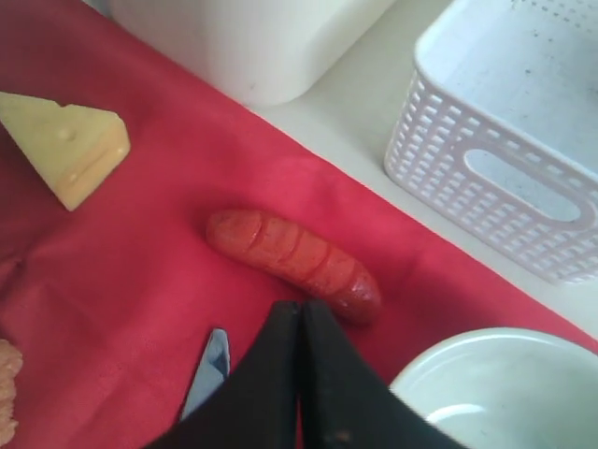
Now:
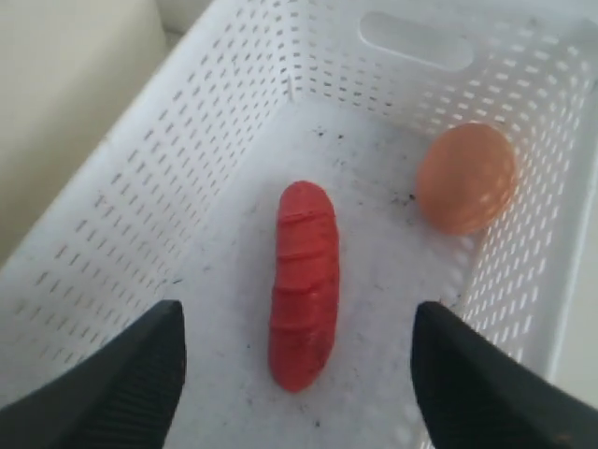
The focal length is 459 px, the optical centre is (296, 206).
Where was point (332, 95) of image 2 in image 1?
[548, 8]
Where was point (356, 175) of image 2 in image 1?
[562, 66]
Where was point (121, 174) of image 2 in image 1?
out of view
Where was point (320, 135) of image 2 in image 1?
[536, 36]
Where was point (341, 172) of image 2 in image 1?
[551, 61]
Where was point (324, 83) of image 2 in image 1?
out of view
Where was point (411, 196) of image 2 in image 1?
out of view
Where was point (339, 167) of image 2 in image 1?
[549, 58]
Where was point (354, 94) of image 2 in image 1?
[569, 8]
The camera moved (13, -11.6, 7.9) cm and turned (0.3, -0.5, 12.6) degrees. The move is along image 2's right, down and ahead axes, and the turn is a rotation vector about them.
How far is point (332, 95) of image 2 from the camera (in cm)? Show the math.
Match in image 1: (548, 8)
Lens distortion: small
With the camera's turn undone = (548, 8) rotated by (-0.3, 0.5, -12.6) degrees = (503, -41)
Disparity in x = 503 − 332 = 171 px
Pixels from centre = 503 − 296 = 207 px
Depth = (focal length × move right − pixels from centre × move ahead) ÷ disparity = (459 × 13 − 207 × 7.9) ÷ 171 = (5967 − 1635.3) ÷ 171 = 4331.7 ÷ 171 = 25.3 cm
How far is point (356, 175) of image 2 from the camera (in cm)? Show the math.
Match in image 1: (562, 66)
Lens distortion: small
With the camera's turn undone = (562, 66) rotated by (-0.3, 0.5, -12.6) degrees = (530, 13)
Disparity in x = 530 − 356 = 174 px
Pixels from centre = 530 − 296 = 234 px
Depth = (focal length × move right − pixels from centre × move ahead) ÷ disparity = (459 × 13 − 234 × 7.9) ÷ 174 = (5967 − 1848.6) ÷ 174 = 4118.4 ÷ 174 = 23.7 cm
